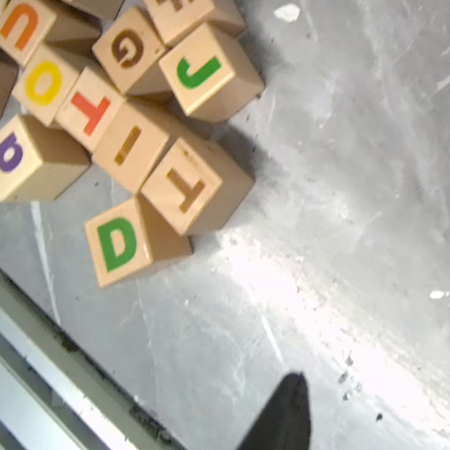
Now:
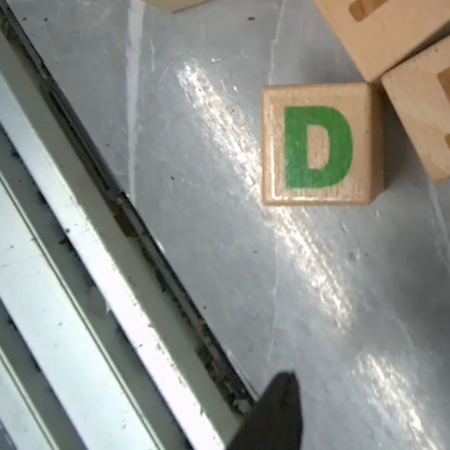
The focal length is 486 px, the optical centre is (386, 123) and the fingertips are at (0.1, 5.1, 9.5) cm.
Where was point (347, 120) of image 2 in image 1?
[129, 220]
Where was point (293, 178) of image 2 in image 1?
[110, 265]
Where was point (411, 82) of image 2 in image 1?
[155, 185]
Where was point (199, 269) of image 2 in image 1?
[104, 348]
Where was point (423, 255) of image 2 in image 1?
[226, 283]
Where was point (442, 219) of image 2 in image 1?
[229, 255]
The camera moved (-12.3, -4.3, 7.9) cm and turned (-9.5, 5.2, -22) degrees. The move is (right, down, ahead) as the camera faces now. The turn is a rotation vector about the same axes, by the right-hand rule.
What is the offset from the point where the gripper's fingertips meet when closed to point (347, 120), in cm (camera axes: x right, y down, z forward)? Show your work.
Match in image 1: (129, 220)
Lens distortion: small
Without the rotation = (129, 220) rotated by (9.5, -5.2, 22) degrees = (68, 26)
Disparity in x = 68 − 347 = -279 px
Pixels from centre = 68 − 386 = -318 px
Depth = (focal length × move right − pixels from centre × move ahead) ÷ disparity = (486 × (-12.3) − (-318) × 7.9) ÷ (-279) = (-5977.8 − (-2512.2)) ÷ (-279) = -3465.6 ÷ (-279) = 12.4 cm
Right of the camera = (x − centre x) × depth ÷ focal length = (347 − 386) × 12.4 ÷ 486 = -1.0 cm
Down from the camera = (y − centre y) × depth ÷ focal length = (120 − 123) × 12.4 ÷ 486 = -0.1 cm
From the fingertips = (right, down, depth) − fingertips = (-1.0, -0.1, 12.4) − (0.1, 5.1, 9.5) = (-1.1, -5.2, 2.9) cm
Would closing now pinch that exact spot? no
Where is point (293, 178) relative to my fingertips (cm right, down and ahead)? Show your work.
Match in image 1: (110, 265)
Lens distortion: small
Without the rotation = (110, 265) rotated by (9.5, -5.2, 22) degrees = (34, 63)
Disparity in x = 34 − 293 = -259 px
Pixels from centre = 34 − 386 = -352 px
Depth = (focal length × move right − pixels from centre × move ahead) ÷ disparity = (486 × (-12.3) − (-352) × 7.9) ÷ (-259) = (-5977.8 − (-2780.8)) ÷ (-259) = -3197 ÷ (-259) = 12.3 cm
Right of the camera = (x − centre x) × depth ÷ focal length = (293 − 386) × 12.3 ÷ 486 = -2.4 cm
Down from the camera = (y − centre y) × depth ÷ focal length = (178 − 123) × 12.3 ÷ 486 = 1.4 cm
From the fingertips = (right, down, depth) − fingertips = (-2.4, 1.4, 12.3) − (0.1, 5.1, 9.5) = (-2.5, -3.7, 2.8) cm
Would closing now pinch that exact spot? no
